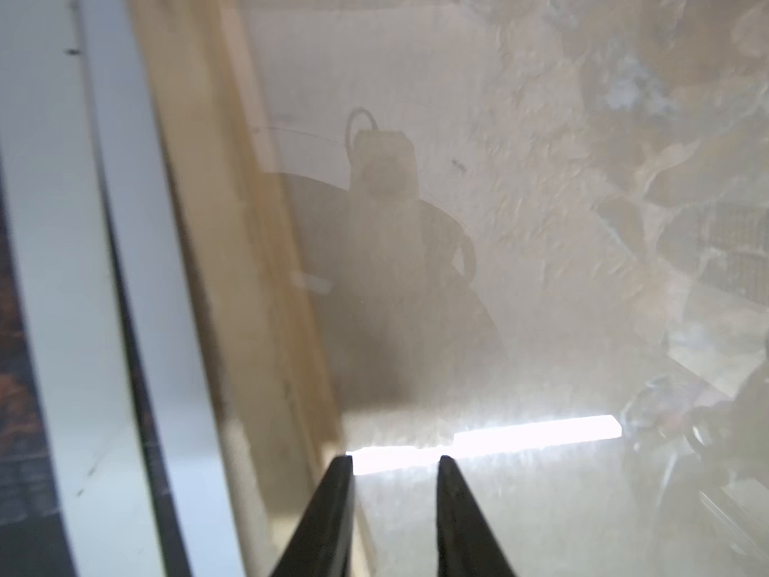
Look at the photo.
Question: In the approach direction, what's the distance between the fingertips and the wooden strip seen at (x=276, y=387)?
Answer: 0.8 cm

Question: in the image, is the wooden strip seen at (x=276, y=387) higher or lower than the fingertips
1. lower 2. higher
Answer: 2

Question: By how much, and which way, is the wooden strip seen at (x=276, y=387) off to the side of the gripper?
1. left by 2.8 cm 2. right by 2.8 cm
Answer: 1

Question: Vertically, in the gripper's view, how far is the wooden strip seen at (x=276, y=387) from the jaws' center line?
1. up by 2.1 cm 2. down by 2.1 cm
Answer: 1

